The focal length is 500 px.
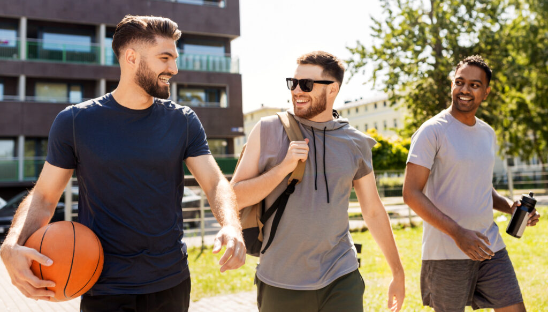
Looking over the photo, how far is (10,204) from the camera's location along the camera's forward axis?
55.3ft

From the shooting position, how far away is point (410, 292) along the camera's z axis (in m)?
7.54

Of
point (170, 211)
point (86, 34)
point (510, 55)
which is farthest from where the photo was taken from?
point (86, 34)

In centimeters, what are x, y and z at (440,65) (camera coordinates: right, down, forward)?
(789, -428, 2392)

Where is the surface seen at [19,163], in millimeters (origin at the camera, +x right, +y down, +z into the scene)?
(-14207, 433, 28125)

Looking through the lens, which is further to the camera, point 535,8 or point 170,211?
point 535,8

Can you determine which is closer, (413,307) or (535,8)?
(413,307)

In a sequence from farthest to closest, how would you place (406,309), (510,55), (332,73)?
(510,55), (406,309), (332,73)

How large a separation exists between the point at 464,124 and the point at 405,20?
2269 centimetres

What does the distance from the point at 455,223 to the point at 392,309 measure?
78 cm

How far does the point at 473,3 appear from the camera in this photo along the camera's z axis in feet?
81.7

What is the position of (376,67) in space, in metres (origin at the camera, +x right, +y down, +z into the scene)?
(5.26, -4.55, 25.86)

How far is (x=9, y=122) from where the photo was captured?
28609mm

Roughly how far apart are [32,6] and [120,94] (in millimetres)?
30865

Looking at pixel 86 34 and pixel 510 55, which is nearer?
pixel 510 55

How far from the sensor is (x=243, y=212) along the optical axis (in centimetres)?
337

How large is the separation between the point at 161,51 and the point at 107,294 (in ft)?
4.65

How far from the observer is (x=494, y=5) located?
24953mm

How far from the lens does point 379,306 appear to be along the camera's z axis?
6.77 m

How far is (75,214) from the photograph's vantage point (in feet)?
41.3

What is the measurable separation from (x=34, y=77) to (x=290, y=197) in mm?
30837

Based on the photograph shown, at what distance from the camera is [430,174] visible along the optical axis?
165 inches

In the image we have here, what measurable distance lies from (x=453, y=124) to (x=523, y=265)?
20.0 feet
